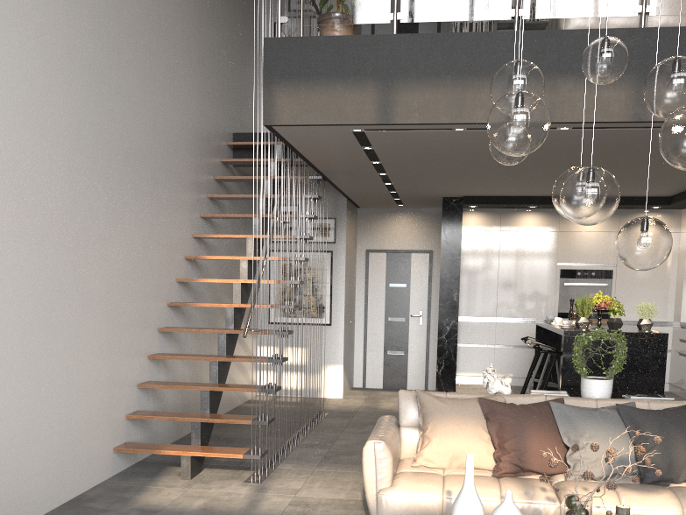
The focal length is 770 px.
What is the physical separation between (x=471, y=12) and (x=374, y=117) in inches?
37.9

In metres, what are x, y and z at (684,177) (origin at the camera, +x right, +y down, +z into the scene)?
(3.39, -0.77, 7.88)

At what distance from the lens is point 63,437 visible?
16.6 feet

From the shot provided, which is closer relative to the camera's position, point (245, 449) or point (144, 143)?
point (245, 449)

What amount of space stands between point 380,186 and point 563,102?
3763 mm

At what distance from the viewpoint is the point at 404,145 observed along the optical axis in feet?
21.2

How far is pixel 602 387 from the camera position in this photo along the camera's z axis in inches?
205

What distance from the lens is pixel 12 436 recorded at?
175 inches

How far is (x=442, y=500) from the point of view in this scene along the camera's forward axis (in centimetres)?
420

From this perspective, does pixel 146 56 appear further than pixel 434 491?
Yes

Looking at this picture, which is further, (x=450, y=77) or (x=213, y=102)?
(x=213, y=102)

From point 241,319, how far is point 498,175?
2.98 meters

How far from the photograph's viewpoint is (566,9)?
5565 millimetres

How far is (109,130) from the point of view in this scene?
5.94 metres

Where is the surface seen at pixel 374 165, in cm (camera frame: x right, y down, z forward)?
(30, -86, 752)

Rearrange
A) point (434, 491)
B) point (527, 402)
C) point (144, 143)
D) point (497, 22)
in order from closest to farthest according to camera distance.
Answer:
point (434, 491)
point (527, 402)
point (144, 143)
point (497, 22)

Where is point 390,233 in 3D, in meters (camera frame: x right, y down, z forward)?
(0.69, -0.33, 11.41)

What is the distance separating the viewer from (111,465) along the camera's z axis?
18.9 feet

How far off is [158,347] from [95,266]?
4.52 ft

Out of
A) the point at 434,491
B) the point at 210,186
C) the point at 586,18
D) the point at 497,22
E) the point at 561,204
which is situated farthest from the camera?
the point at 497,22

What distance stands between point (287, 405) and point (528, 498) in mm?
5621

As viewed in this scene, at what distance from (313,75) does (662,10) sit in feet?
7.82

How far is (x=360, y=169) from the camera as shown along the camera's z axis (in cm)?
776
